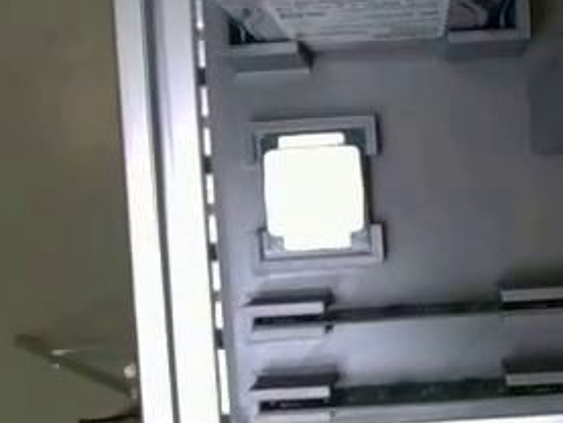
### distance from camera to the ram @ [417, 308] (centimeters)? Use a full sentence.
The camera sees the ram @ [417, 308] at a depth of 34.8 centimeters.

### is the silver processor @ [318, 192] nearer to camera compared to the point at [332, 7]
No.

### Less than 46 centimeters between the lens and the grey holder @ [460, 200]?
Yes.

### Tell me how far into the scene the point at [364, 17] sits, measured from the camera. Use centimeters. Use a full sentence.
From the viewpoint of this photo, the point at [364, 17] is 29.0 centimeters away.

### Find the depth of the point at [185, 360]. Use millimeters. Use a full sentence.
Seen from the camera, the point at [185, 360] lies at a depth of 377 millimeters.

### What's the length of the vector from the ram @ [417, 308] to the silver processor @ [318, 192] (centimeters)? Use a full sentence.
The distance separating the ram @ [417, 308] and the silver processor @ [318, 192] is roughly 6.7 centimeters.

